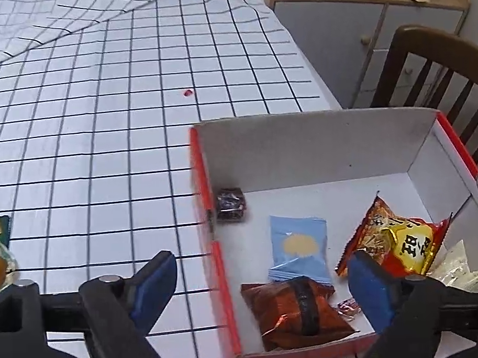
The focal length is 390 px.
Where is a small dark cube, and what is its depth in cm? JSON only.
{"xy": [231, 205], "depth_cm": 39.6}
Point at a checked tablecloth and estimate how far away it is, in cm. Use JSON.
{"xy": [84, 129], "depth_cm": 46.9}
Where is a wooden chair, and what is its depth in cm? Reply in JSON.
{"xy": [476, 77], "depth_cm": 74.7}
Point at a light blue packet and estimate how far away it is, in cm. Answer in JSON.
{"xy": [298, 247], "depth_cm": 37.6}
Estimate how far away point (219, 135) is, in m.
0.36
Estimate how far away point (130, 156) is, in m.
0.45
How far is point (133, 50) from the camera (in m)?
0.60
